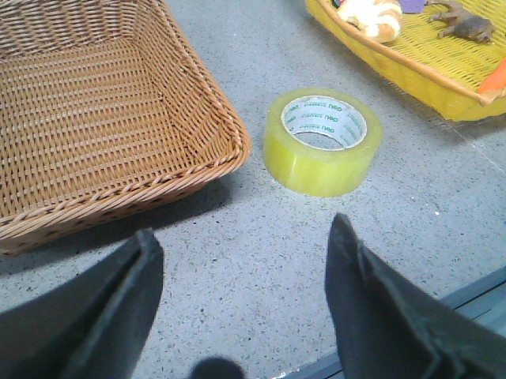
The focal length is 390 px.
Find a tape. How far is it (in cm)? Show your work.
Location: (313, 170)
Opposite edges: (267, 124), (372, 159)
Span in the image = √((372 − 267)² + (159 − 124)²) = 111 px
Real span ≈ 10.0 cm
Distance = focal length × real span ÷ span in the image = 390 × 10.0 ÷ 111 = 35.1 cm
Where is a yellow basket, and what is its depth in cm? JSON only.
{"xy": [441, 59], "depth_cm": 53.4}
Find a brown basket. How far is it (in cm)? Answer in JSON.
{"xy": [118, 125], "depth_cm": 39.4}
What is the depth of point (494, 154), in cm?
42.3
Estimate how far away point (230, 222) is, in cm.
33.9
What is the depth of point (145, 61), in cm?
46.2
